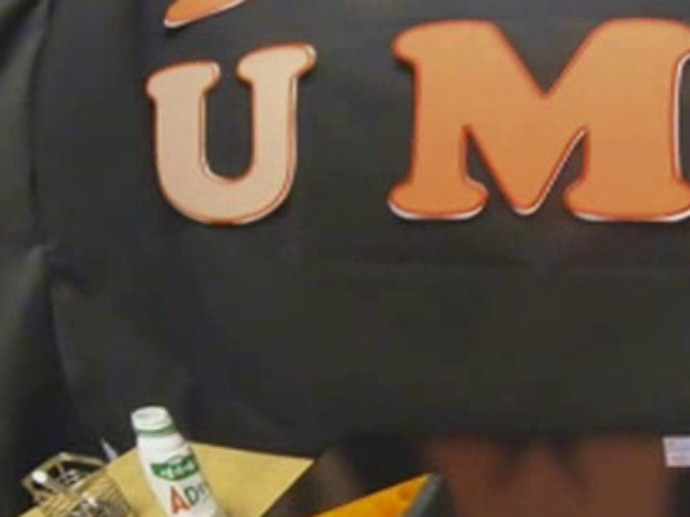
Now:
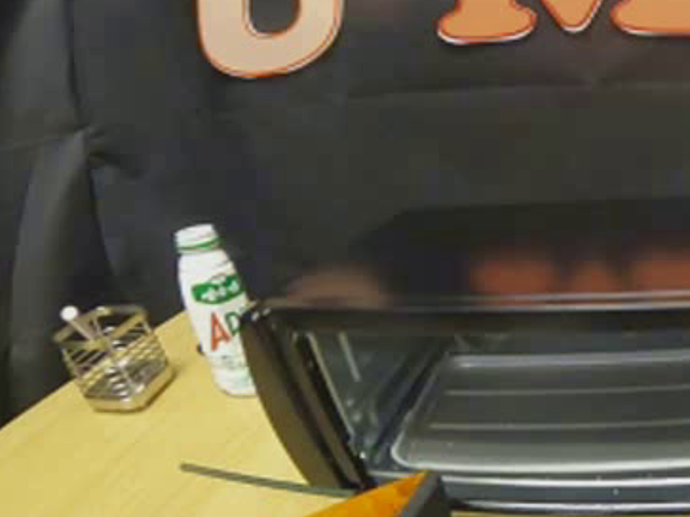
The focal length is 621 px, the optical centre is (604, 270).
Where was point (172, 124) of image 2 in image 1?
[128, 254]
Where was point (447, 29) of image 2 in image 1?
[398, 201]
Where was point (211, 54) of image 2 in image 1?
[167, 190]
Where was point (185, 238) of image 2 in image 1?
[142, 420]
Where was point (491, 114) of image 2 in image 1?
[440, 288]
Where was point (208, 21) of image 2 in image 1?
[165, 153]
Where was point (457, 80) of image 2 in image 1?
[407, 254]
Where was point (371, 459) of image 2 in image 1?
out of view
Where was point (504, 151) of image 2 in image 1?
[452, 325]
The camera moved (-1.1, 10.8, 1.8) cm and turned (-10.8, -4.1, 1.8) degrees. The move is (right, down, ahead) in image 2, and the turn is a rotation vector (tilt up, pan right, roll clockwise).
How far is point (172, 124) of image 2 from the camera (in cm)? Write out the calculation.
Same point in image 1: (128, 254)
Lens distortion: too large to triangulate
Depth ≈ 76.9 cm
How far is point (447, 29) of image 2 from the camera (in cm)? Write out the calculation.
Same point in image 1: (398, 201)
Lens distortion: too large to triangulate
Depth ≈ 69.1 cm
